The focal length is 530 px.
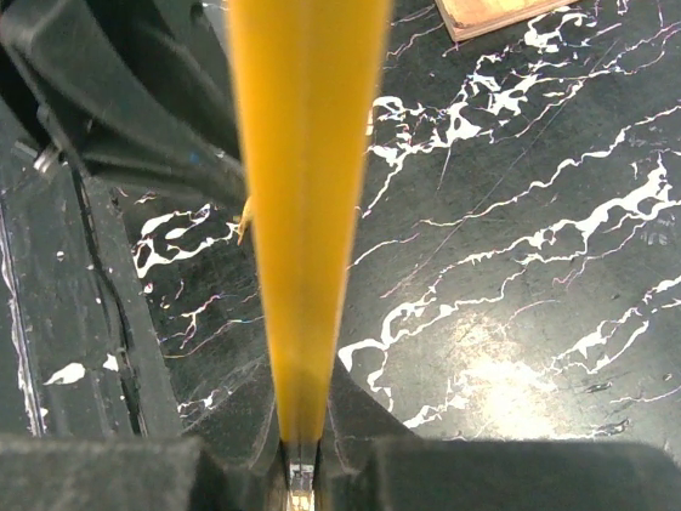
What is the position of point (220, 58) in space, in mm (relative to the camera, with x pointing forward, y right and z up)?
(195, -45, 73)

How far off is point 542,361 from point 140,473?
0.300 meters

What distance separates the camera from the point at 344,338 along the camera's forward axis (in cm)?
32.1

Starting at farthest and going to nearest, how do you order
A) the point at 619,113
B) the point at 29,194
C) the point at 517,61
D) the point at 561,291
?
the point at 29,194
the point at 517,61
the point at 619,113
the point at 561,291

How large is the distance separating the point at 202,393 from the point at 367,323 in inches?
4.46

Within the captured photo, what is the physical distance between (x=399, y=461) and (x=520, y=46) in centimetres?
38.7

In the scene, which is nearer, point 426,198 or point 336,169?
point 336,169

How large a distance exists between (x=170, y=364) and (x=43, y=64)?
9.18 inches

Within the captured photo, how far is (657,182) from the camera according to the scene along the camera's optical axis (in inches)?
12.71

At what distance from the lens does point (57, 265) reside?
1.224ft

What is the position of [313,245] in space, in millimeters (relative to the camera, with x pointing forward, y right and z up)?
(58, -3, 1)

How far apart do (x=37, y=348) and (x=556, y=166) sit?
0.367 m

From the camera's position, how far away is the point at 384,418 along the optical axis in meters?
0.085

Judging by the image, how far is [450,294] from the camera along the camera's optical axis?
320mm

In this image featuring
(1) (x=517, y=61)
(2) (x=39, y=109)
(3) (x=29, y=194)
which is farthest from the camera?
(3) (x=29, y=194)

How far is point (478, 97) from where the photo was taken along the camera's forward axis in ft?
1.181

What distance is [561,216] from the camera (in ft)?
1.067

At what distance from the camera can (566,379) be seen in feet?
0.969

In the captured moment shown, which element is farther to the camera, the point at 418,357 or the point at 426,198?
the point at 426,198

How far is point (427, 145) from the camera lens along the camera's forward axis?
35.5cm

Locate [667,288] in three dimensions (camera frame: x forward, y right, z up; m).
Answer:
(0.303, 0.181, -0.019)

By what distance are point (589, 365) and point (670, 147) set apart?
143 millimetres

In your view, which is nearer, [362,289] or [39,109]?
[39,109]
